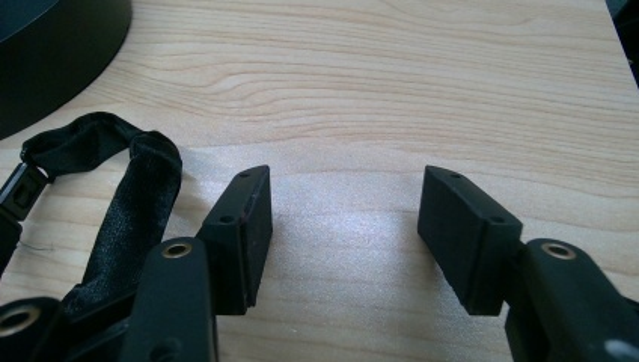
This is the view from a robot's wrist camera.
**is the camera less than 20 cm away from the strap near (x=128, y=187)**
yes

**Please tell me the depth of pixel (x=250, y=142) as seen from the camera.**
0.126 m

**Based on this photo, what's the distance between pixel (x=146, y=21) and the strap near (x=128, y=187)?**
0.117 m

